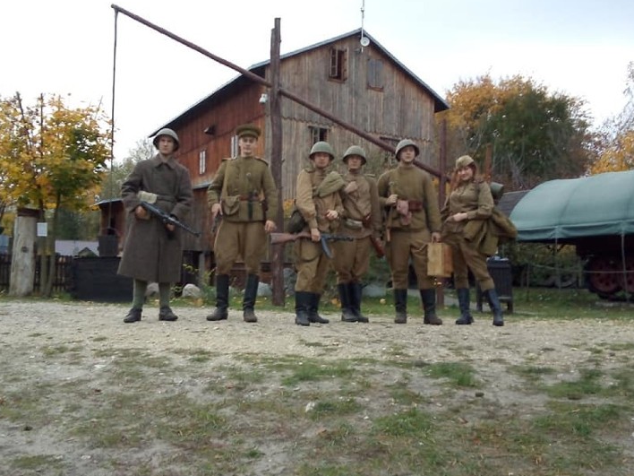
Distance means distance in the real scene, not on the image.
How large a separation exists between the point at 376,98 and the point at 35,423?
1019 inches

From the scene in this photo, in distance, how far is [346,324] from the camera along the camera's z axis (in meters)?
7.67

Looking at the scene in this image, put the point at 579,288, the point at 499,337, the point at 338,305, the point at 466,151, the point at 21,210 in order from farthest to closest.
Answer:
the point at 466,151 > the point at 579,288 > the point at 21,210 > the point at 338,305 > the point at 499,337

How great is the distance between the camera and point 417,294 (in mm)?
21192

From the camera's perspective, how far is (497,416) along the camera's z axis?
12.9 ft

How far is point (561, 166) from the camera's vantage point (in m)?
38.7

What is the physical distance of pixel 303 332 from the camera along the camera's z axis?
269 inches

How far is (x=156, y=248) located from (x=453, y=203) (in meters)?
3.47

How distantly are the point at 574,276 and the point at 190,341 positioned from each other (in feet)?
74.2

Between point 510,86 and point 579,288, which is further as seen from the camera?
point 510,86

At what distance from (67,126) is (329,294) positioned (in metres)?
8.45

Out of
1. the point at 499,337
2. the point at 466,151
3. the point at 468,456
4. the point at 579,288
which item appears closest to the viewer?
the point at 468,456

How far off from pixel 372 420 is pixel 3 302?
11.4m

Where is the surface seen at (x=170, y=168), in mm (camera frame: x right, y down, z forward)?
(-1646, -786, 7949)

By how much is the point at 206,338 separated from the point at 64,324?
2.09 m

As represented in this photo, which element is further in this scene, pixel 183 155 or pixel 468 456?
pixel 183 155

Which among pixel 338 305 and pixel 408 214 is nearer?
pixel 408 214

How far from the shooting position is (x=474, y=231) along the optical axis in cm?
818

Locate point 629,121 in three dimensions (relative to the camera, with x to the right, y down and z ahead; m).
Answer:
(14.82, -5.53, 34.00)

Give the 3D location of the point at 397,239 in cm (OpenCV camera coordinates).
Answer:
(91, 2, 811)

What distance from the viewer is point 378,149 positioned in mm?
23298

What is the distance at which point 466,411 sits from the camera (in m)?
4.04

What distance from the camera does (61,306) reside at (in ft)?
36.8
